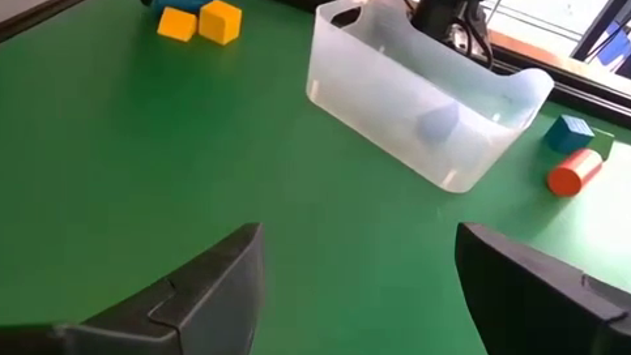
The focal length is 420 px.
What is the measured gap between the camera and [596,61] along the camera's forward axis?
7.698 feet

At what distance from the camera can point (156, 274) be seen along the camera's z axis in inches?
9.70

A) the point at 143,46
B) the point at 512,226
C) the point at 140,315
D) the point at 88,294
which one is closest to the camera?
the point at 140,315

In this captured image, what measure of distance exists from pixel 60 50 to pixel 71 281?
228 millimetres

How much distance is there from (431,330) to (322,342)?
0.236ft

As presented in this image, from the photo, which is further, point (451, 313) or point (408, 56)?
point (408, 56)

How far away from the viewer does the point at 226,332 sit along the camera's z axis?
7.9 cm

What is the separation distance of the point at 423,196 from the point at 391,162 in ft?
0.136

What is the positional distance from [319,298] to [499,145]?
17.2 cm

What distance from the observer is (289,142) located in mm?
355

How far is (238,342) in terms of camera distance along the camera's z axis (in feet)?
0.284

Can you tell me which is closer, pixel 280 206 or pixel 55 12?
pixel 280 206

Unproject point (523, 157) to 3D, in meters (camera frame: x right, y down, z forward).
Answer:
(0.213, -0.021, 0.431)

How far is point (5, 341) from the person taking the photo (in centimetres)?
3.7

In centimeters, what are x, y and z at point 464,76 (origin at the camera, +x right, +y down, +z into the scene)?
(15.0, -10.2, 42.3)

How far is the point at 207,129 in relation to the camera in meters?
0.341

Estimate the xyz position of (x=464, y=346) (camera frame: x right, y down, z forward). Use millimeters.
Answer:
(92, 105, 263)

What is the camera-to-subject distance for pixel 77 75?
13.69 inches

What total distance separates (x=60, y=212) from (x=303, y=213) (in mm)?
152

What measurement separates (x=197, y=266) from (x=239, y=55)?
37.9 cm

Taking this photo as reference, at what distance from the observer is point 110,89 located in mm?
346

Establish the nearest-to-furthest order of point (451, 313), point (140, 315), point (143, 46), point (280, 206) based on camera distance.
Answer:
point (140, 315)
point (451, 313)
point (280, 206)
point (143, 46)

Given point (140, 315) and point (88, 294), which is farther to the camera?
point (88, 294)
